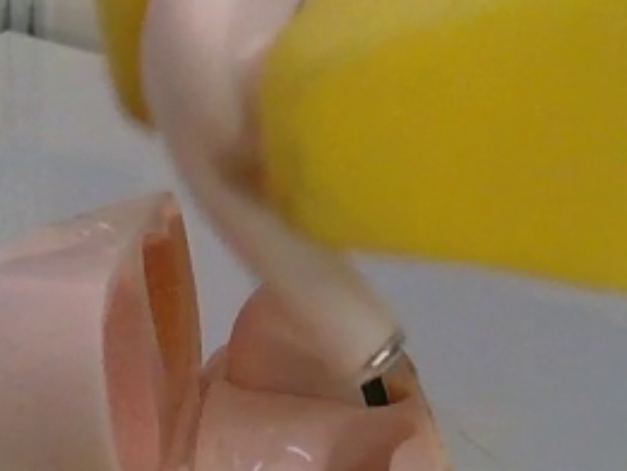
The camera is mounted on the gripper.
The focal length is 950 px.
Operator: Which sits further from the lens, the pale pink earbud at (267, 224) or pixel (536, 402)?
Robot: pixel (536, 402)
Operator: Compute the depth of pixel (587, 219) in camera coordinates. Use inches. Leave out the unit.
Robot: 2.4
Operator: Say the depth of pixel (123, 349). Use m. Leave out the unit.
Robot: 0.071
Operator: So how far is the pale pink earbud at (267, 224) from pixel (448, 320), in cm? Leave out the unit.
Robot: 38.4
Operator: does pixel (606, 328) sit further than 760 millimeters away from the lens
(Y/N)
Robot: N
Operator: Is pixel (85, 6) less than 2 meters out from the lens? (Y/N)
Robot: Y
